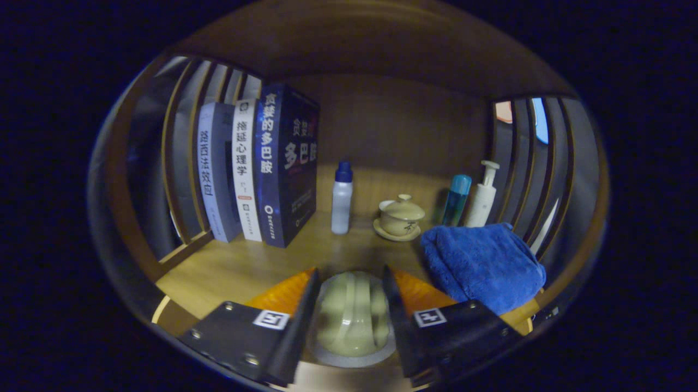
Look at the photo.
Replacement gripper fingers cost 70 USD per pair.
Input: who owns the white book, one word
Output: Unknown
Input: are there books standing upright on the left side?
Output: Yes, there are books standing upright on the left.
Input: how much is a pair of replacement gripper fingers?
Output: 70 USD per pair
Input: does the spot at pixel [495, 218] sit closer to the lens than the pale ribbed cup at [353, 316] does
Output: no
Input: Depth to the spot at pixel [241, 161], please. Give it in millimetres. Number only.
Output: 208
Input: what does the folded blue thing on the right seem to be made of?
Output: It looks like soft, fluffy fabric.
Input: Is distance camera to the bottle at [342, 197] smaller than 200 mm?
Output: no
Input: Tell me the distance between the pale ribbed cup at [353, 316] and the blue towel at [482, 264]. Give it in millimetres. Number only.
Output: 160
